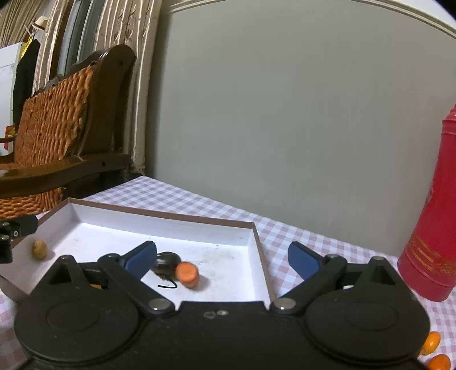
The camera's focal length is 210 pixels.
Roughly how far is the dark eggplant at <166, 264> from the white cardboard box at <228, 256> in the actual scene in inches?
4.2
